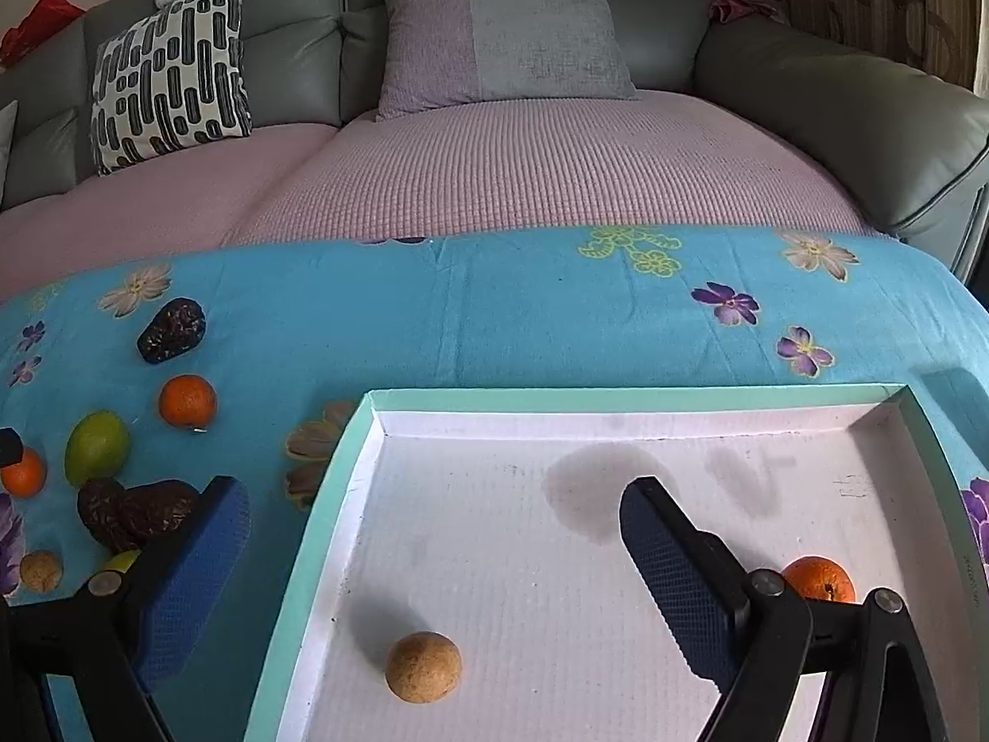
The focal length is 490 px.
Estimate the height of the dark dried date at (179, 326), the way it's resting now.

3.2 centimetres

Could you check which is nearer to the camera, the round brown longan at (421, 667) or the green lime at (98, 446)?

the round brown longan

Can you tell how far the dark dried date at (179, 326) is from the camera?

30.7 centimetres

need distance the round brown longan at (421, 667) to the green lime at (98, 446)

22.1 centimetres

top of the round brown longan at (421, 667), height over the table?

2.7 centimetres

